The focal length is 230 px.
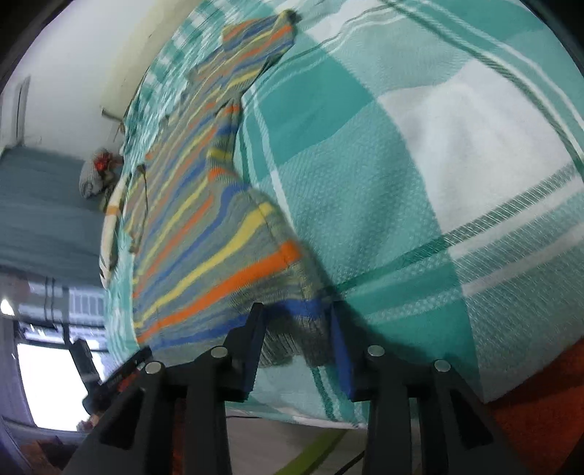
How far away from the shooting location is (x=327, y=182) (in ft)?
0.343

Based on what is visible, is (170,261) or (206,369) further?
(170,261)

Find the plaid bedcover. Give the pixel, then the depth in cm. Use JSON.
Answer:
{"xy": [419, 164], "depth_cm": 7.7}

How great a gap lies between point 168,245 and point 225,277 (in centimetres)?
12.3

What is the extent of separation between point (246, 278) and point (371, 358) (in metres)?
0.081

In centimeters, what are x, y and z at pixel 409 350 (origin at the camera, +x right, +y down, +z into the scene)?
(4.9, 4.3, 8.1)

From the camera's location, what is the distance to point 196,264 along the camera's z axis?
16.5 centimetres

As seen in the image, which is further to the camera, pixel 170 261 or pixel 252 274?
pixel 170 261

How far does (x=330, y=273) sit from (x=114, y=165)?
9.069 ft

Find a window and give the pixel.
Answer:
[40,380]

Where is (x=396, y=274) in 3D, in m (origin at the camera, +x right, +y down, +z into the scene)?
(0.041, 0.010, 0.084)

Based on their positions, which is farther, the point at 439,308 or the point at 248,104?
the point at 248,104

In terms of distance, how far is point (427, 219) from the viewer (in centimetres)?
7.5

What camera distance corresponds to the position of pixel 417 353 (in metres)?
0.078

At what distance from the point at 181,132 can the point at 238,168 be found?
22.0 cm

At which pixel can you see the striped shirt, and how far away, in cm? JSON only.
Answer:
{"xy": [189, 234], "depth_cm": 18.3}

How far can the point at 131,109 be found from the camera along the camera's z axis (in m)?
1.110

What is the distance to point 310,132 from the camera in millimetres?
115

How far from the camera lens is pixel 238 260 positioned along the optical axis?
0.432ft

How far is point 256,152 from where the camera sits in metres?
0.144
